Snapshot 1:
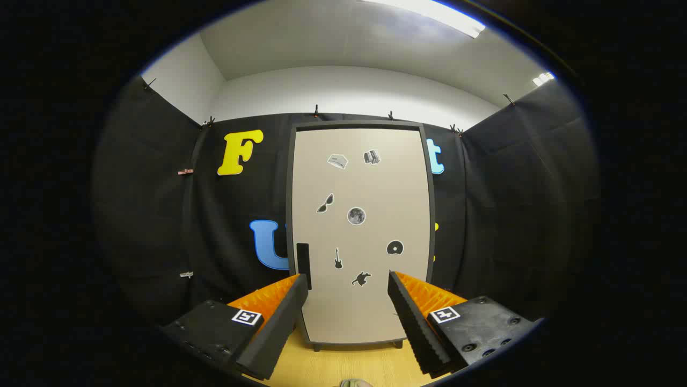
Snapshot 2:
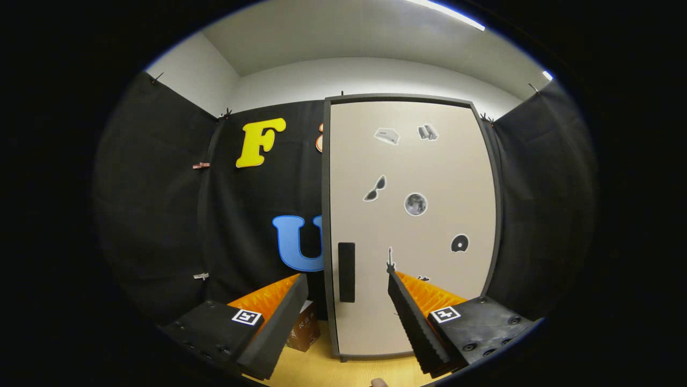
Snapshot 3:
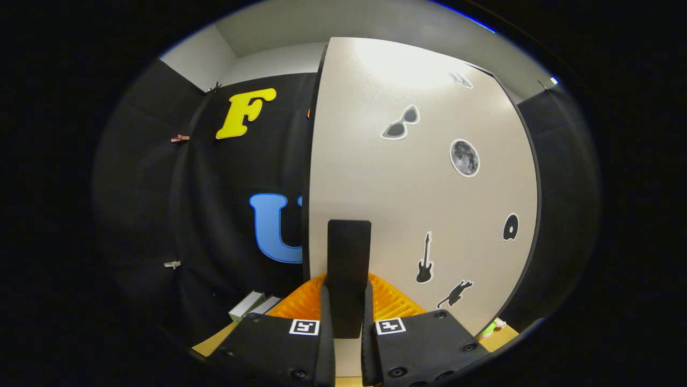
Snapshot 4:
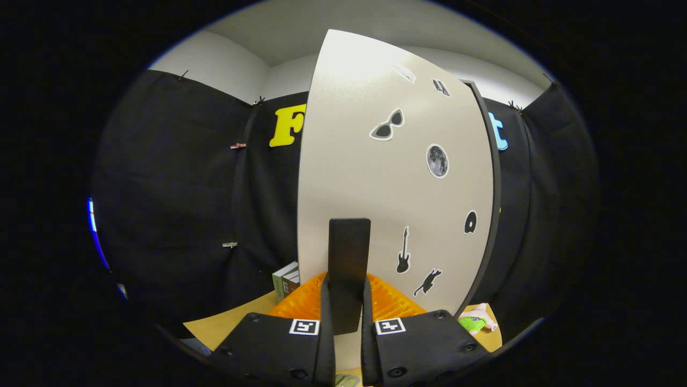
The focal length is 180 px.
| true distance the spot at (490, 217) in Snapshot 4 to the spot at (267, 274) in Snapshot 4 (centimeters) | 121.0 |
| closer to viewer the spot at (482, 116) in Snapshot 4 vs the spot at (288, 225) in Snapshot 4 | spot at (482, 116) in Snapshot 4 |
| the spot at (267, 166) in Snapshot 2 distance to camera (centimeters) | 77.7 |
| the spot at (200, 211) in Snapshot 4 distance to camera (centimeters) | 72.1 |
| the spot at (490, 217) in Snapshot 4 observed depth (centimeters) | 25.3 |
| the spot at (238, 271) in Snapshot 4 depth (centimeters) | 92.4 |
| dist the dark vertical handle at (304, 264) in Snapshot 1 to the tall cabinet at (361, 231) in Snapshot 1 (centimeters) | 17.0 |
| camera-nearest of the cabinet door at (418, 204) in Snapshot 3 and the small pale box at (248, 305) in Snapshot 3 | cabinet door |
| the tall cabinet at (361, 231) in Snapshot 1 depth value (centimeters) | 40.5 |
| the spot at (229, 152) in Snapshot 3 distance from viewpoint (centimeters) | 58.8 |
